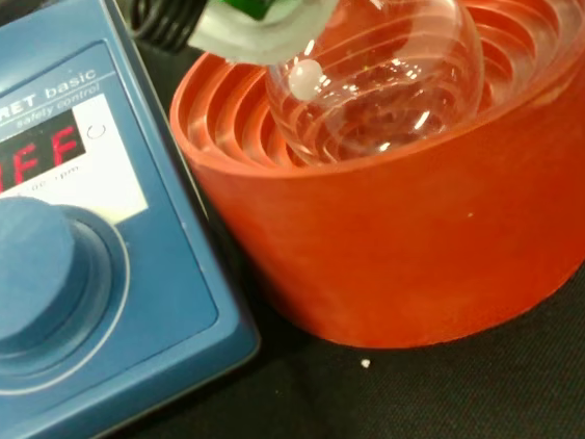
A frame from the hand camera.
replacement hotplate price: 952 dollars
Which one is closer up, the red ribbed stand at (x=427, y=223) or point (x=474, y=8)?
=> The red ribbed stand at (x=427, y=223).
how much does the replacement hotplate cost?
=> the replacement hotplate costs 952 dollars.
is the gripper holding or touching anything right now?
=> it's hard to tell, since the parts at the top edge are cut off and no clear grip is visible.
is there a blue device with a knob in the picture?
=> yes, there is
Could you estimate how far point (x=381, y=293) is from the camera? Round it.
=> 13 cm.
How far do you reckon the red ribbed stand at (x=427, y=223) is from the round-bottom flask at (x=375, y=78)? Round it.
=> 4 cm.
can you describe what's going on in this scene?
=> a clear, rounded glass vessel sits in a thick orange-red holder with ridged rings inside. to the left is a blue device with a big knob and a red digital display, and everything rests on a dark surface. part of something white, green and black pokes in at the top.
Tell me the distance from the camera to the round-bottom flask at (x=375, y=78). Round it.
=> 14 cm.
